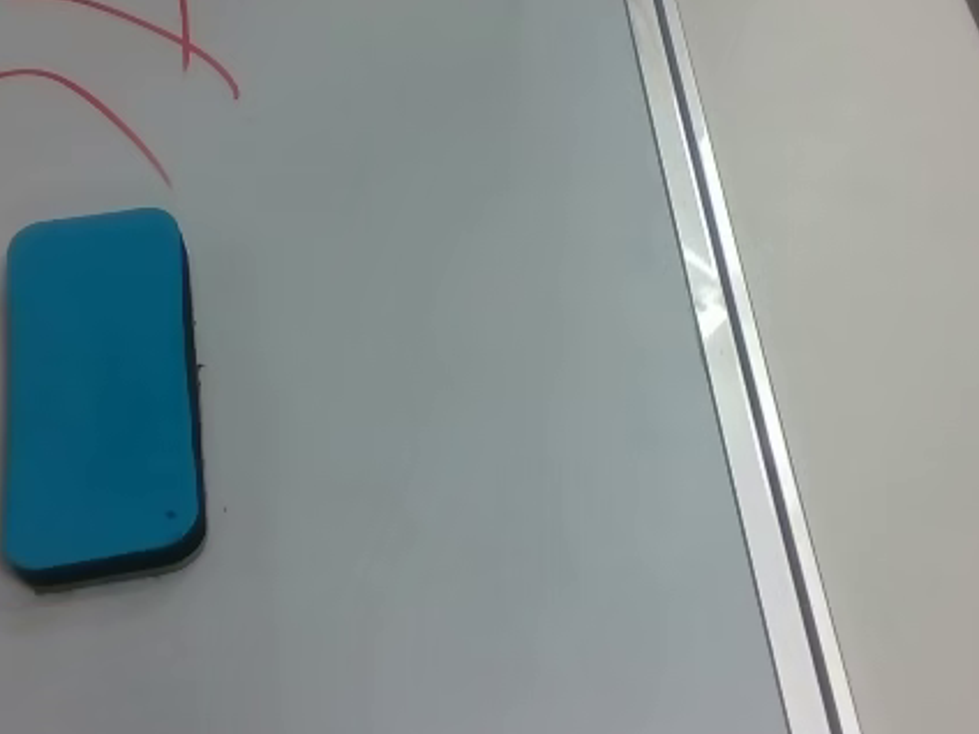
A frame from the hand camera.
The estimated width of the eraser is 2.1 in.
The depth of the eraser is 15.6 in.
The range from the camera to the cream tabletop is 19.2 in.
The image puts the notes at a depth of 20.7 in.
